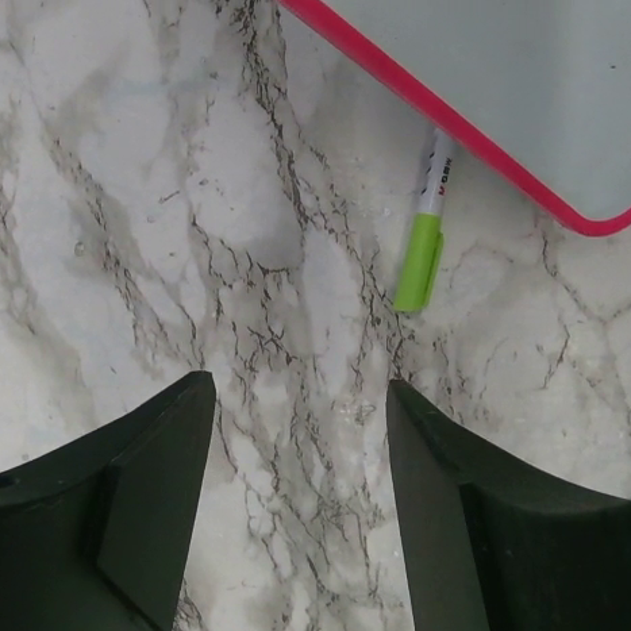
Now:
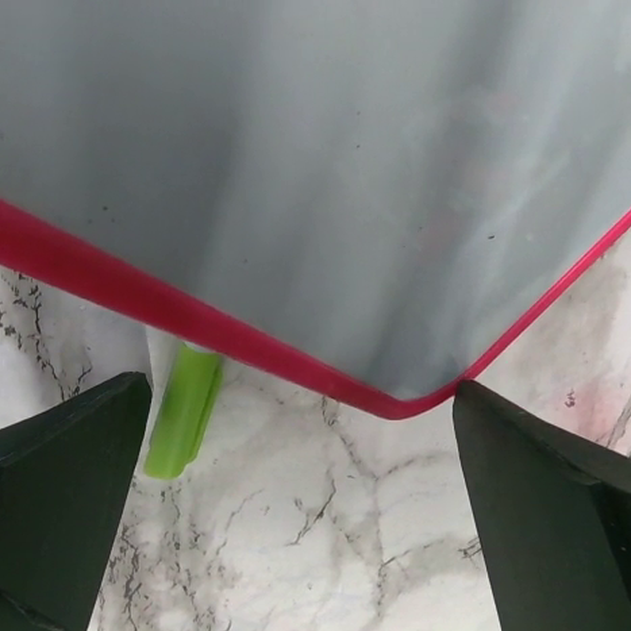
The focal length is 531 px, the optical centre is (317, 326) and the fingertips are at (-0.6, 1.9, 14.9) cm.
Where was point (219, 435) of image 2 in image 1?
[469, 292]
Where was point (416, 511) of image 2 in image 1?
out of view
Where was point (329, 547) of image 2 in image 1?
[574, 392]
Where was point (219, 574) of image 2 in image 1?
[484, 418]
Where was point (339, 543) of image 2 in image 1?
[583, 388]
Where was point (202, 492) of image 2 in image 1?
[462, 342]
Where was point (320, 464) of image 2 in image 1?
[551, 311]
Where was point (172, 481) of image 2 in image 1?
[439, 332]
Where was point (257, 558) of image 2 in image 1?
[513, 403]
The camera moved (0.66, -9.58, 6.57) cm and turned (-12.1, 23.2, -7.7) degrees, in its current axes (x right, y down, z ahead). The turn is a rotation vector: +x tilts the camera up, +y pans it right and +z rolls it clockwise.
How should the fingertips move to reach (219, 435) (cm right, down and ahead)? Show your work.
In image 1: (469, 292)
Lens distortion: small
With the camera's turn undone = (469, 292) rotated by (12.1, -23.2, 7.7) degrees = (262, 184)
Disparity in y = 184 - 435 = -251 px
Pixels from centre = 184 - 326 = -142 px
Depth = (focal length * move down - pixels from centre * move ahead) / disparity = (531 * (-9.58) - (-142) * 6.57) / (-251) = (-5086.98 - (-932.94)) / (-251) = -4154.04 / (-251) = 16.5 cm
Right of the camera = (x - centre x) * depth / focal length = (219 - 317) * 16.5 / 531 = -3.0 cm
Down from the camera = (y - centre y) * depth / focal length = (435 - 326) * 16.5 / 531 = 3.4 cm
From the fingertips = (right, down, depth) - fingertips = (-3.0, 3.4, 16.5) - (-0.6, 1.9, 14.9) = (-2.4, 1.5, 1.6) cm
Would closing now pinch that exact spot? no
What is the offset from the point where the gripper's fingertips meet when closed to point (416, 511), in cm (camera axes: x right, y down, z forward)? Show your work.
In image 1: out of view, so can't triangulate
Depth by eye ~ 19.5 cm
Right of the camera = (x - centre x) * depth / focal length = (416 - 317) * 19.5 / 531 = 3.6 cm
Down from the camera = (y - centre y) * depth / focal length = (511 - 326) * 19.5 / 531 = 6.8 cm
From the fingertips = (right, down, depth) - fingertips = (3.6, 6.8, 19.5) - (-0.6, 1.9, 14.9) = (4.2, 4.9, 4.6) cm
Would closing now pinch that exact spot? no
